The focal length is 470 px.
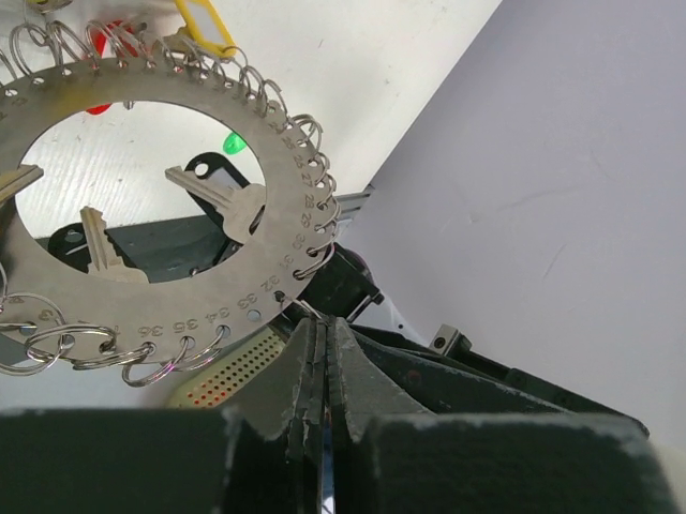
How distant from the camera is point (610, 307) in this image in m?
0.73

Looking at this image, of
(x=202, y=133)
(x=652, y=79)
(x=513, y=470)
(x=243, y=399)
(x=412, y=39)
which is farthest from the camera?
(x=652, y=79)

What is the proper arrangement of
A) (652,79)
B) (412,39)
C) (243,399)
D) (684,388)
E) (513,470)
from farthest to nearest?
(684,388), (652,79), (412,39), (243,399), (513,470)

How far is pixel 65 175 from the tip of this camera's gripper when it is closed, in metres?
0.20

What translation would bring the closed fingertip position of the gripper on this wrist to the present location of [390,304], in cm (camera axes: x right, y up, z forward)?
(9.1, -6.7, 69.7)

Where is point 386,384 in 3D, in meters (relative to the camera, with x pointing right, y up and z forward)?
(0.008, -0.024, 0.086)

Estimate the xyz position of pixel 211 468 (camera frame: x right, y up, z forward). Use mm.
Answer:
(-9, -14, 31)

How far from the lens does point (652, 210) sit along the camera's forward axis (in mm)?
683

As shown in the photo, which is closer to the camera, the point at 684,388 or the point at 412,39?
the point at 412,39

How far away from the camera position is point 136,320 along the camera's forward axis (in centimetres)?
14.6

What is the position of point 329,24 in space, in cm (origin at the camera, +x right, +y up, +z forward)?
(-1.1, 19.2, 38.3)

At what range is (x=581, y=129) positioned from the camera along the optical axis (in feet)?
2.29

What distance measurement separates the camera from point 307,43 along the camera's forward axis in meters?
0.38

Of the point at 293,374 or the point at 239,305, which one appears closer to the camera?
the point at 293,374

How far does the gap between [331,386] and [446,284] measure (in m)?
0.76

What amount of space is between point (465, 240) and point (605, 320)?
24.7cm

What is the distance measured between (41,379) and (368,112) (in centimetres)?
47.9

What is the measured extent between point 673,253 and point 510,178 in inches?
9.98

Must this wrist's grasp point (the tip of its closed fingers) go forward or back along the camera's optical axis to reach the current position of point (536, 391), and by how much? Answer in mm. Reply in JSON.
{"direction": "forward", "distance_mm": 46}

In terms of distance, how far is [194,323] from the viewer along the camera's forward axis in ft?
0.52

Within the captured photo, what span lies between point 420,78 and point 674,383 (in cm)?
59.4

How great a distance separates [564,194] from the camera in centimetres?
72.3

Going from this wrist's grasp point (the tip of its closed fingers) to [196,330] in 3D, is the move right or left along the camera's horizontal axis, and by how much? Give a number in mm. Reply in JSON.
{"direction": "left", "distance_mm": 45}

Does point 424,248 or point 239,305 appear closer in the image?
point 239,305

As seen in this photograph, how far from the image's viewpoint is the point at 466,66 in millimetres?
735

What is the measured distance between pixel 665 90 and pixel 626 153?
9.3 cm

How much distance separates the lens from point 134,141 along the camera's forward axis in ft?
0.96
